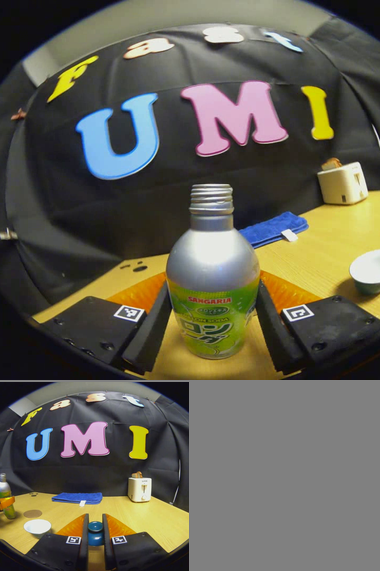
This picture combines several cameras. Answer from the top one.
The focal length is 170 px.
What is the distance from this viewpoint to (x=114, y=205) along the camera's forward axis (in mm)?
579

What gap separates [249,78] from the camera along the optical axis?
51.0cm

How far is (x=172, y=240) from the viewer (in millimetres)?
617

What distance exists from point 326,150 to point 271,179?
373mm

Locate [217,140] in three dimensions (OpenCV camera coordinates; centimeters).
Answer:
(8.9, -19.2, 54.8)

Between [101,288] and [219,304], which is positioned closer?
[219,304]

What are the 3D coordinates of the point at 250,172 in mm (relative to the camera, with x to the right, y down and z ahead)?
(221, -74, 582)

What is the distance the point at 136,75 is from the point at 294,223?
88.0cm

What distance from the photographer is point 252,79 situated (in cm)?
51.0

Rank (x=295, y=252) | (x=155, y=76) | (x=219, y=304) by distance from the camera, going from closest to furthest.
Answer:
(x=219, y=304), (x=295, y=252), (x=155, y=76)

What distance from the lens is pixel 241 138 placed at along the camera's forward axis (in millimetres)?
547

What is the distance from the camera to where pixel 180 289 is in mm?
85

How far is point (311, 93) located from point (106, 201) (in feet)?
3.383

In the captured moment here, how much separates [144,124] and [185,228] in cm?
44.6

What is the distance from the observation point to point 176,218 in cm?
60.0

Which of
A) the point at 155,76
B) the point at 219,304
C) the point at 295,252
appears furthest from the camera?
the point at 155,76

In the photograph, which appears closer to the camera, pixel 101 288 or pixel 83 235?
pixel 101 288

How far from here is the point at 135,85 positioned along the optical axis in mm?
511

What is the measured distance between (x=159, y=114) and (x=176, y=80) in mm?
174

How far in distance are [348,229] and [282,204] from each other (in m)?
0.322

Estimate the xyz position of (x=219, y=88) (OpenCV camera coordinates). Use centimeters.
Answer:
(9.3, -43.0, 51.5)

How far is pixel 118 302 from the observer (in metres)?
0.078
